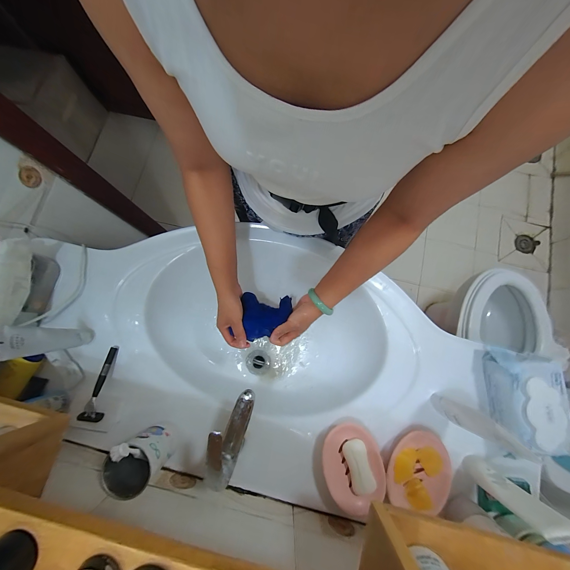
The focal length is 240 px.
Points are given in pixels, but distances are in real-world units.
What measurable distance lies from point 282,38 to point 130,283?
0.556 m

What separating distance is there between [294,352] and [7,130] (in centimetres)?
80.0

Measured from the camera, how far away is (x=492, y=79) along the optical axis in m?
0.152

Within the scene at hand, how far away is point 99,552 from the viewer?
0.606 ft

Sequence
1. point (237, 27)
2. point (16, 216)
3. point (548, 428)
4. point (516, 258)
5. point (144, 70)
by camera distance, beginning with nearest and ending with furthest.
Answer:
point (237, 27), point (144, 70), point (548, 428), point (16, 216), point (516, 258)

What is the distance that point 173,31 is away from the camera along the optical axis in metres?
0.179

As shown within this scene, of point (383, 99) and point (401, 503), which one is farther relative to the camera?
point (401, 503)

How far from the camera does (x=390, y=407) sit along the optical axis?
50.5cm

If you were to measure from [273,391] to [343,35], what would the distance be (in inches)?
25.66

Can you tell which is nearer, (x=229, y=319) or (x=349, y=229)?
(x=229, y=319)

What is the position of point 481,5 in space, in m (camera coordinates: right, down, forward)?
(0.105, -0.150, 0.130)

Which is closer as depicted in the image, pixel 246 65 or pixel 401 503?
pixel 246 65

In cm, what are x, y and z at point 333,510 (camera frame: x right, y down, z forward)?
(9.3, 42.9, 46.1)

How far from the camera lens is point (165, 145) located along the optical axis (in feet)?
5.668

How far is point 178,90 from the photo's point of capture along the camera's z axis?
24.6cm

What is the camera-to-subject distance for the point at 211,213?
0.429 m

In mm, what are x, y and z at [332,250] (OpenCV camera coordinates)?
(113, -82, 582)

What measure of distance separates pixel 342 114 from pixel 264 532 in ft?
1.931

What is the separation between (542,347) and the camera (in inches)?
39.19

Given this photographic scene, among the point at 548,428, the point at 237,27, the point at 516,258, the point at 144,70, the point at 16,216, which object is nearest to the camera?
the point at 237,27

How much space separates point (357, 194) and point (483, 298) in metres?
1.059

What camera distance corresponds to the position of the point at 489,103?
163mm

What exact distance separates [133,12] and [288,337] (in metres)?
0.482
